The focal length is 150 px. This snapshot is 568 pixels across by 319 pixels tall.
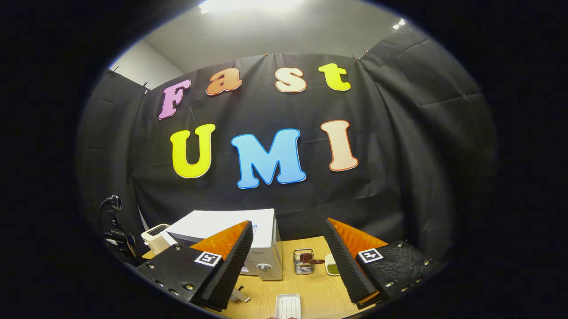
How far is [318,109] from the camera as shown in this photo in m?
0.730

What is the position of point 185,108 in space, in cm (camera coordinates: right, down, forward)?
(-62.1, -38.0, 66.2)

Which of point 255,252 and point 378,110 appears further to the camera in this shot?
point 378,110

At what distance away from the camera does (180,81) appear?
65.3cm

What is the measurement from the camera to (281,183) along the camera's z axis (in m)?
0.705

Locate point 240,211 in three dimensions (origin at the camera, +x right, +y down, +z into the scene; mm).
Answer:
(-199, 248, 578)

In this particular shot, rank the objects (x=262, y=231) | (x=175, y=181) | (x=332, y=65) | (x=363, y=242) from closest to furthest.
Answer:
(x=363, y=242) < (x=262, y=231) < (x=175, y=181) < (x=332, y=65)

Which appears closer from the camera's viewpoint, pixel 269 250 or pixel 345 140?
pixel 269 250

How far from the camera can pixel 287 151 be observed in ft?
2.334

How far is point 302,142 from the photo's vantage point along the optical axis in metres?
0.723

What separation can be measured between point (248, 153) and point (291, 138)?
0.779 ft

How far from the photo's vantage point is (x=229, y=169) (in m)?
0.689

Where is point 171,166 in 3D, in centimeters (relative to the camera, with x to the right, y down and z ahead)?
(-66.6, 2.9, 64.1)

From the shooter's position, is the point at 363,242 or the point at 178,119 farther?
the point at 178,119

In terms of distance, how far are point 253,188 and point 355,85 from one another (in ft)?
3.117

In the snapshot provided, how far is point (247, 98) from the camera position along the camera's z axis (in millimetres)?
699

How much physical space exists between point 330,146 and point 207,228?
0.715m

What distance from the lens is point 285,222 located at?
68.6 cm

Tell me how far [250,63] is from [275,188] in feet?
3.026

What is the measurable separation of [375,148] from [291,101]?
0.565 meters

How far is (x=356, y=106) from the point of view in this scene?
0.716 meters

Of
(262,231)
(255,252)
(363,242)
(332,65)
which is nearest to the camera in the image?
(363,242)

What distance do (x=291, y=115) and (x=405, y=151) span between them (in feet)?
2.224
